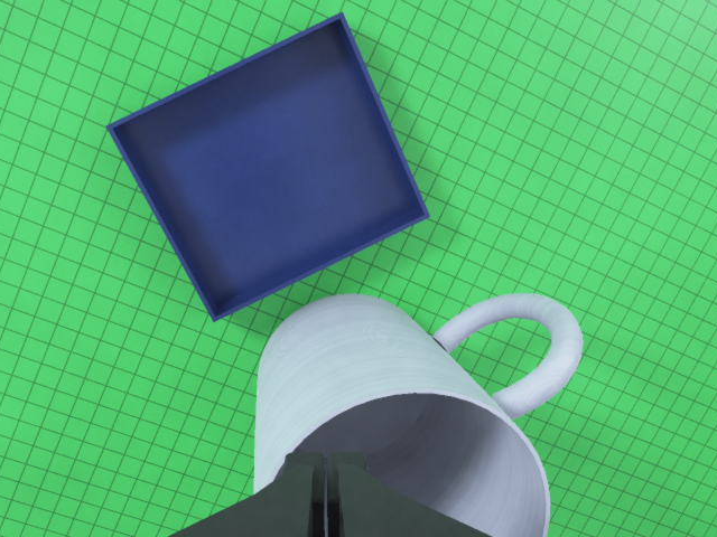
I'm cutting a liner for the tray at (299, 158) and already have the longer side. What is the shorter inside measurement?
About 0.082 m.
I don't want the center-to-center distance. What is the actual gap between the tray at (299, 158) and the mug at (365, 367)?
About 0.015 m.
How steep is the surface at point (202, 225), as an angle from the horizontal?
About 0°.
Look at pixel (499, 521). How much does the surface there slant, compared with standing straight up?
About 2°.
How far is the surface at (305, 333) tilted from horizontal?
About 87°.
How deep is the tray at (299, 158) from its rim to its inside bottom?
About 0.015 m.
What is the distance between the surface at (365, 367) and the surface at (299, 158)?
About 0.106 m.
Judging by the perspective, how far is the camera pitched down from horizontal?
About 73°.
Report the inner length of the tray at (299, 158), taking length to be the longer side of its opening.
About 0.094 m.
